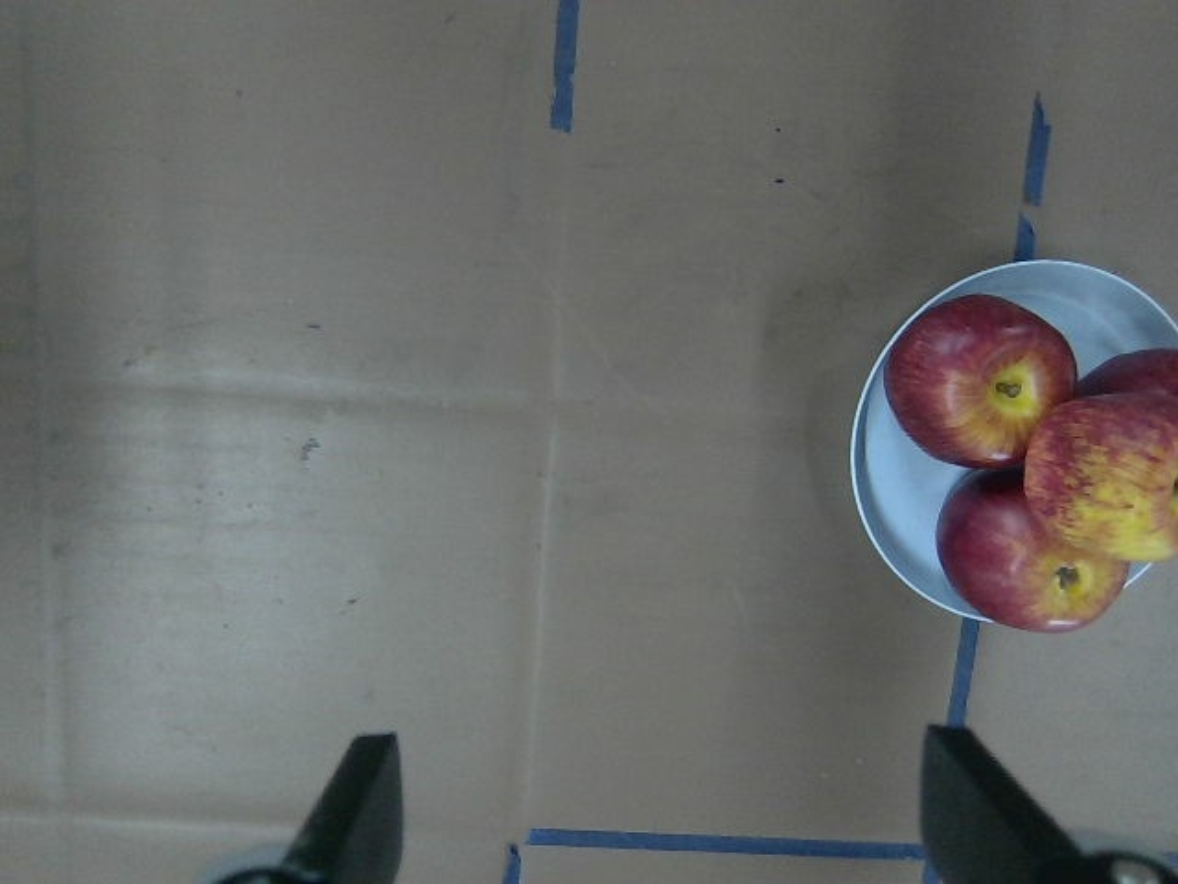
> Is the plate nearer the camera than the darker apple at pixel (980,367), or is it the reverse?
the darker apple
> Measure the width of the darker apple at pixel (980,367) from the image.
around 6.8 cm
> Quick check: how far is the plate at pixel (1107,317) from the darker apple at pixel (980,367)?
around 11.8 cm
